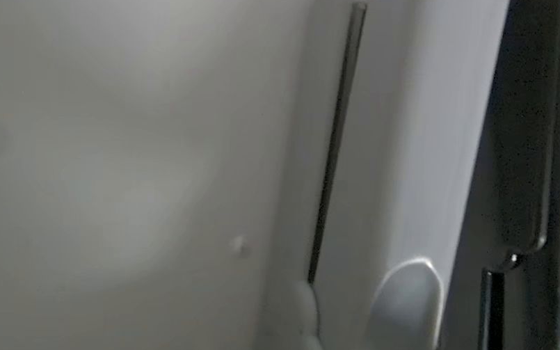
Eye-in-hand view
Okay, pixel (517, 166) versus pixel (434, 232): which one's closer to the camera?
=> Pixel (434, 232).
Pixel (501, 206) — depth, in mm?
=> 108 millimetres.
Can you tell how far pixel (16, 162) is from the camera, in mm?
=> 76 millimetres.
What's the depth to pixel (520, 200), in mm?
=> 104 millimetres.
